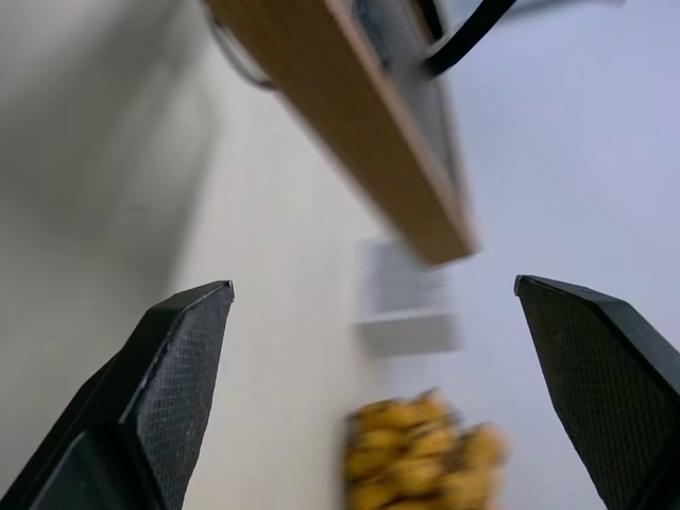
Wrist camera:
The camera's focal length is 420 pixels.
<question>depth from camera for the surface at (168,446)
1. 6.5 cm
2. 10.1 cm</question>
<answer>1. 6.5 cm</answer>
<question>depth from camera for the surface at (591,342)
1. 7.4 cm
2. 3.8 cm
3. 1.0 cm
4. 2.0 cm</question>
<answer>1. 7.4 cm</answer>
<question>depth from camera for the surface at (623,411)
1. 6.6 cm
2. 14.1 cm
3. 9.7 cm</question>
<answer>1. 6.6 cm</answer>
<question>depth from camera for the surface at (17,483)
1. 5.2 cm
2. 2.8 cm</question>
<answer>1. 5.2 cm</answer>
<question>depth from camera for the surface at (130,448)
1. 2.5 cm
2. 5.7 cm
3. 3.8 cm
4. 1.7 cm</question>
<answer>2. 5.7 cm</answer>
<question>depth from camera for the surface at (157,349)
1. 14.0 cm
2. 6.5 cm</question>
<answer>2. 6.5 cm</answer>
